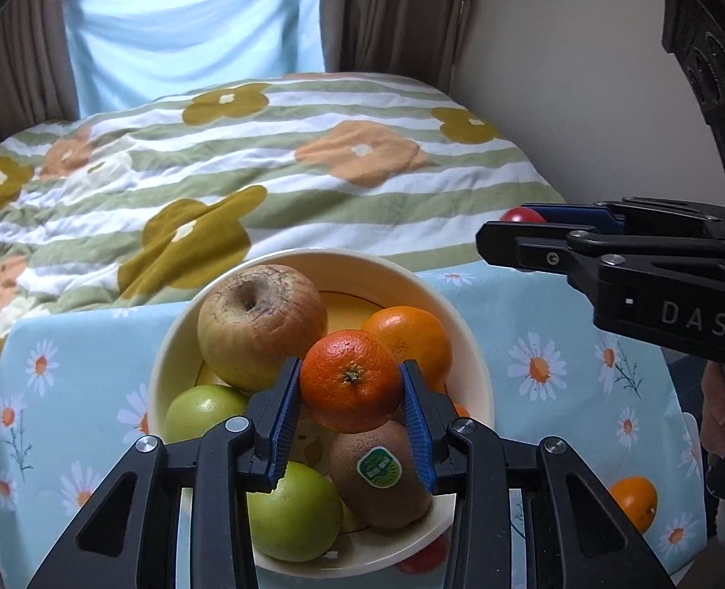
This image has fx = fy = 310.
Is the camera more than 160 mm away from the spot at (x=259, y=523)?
No

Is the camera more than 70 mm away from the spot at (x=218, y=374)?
Yes

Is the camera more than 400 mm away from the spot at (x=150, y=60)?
Yes

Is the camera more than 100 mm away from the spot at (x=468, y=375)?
Yes

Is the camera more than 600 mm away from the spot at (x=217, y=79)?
Yes

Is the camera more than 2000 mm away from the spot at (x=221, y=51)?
No

